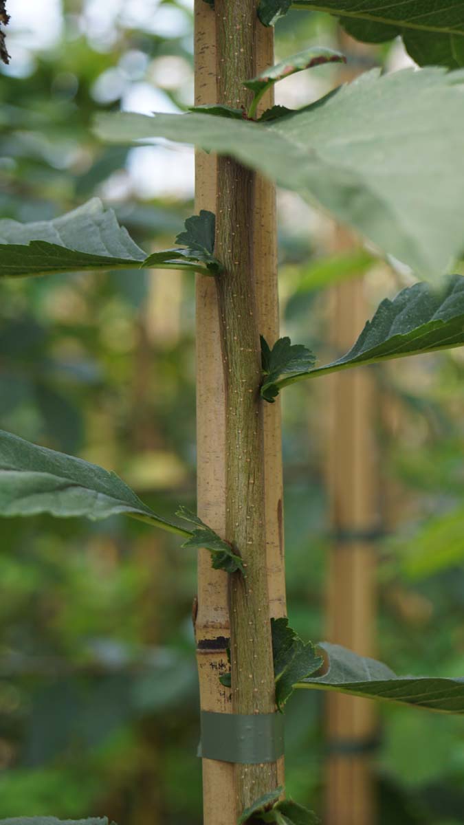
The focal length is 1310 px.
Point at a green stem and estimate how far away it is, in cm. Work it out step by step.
Pixel: (161, 524)
Edges: (126, 513), (192, 535)
Size in pixels = √((192 - 126)² + (535 - 513)²) = 70 px
Real size ≈ 2.0 cm
Distance from the camera = focal length × real size / size in pixels = 1310 × 2.0 / 70 = 37.4 cm
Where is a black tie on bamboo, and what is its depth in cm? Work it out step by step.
Pixel: (242, 738)
Edges: (201, 735), (282, 738)
Size in pixels = √((282 - 201)² + (738 - 735)²) = 81 px
Real size ≈ 2.4 cm
Distance from the camera = focal length × real size / size in pixels = 1310 × 2.4 / 81 = 38.8 cm
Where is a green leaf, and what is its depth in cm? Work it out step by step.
Pixel: (289, 70)
Edges: (251, 91), (332, 49)
Size in pixels = √((332 - 251)² + (91 - 49)²) = 91 px
Real size ≈ 2.4 cm
Distance from the camera = focal length × real size / size in pixels = 1310 × 2.4 / 91 = 34.5 cm
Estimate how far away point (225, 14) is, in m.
0.39
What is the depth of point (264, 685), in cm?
38.2
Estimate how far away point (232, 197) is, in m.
0.38
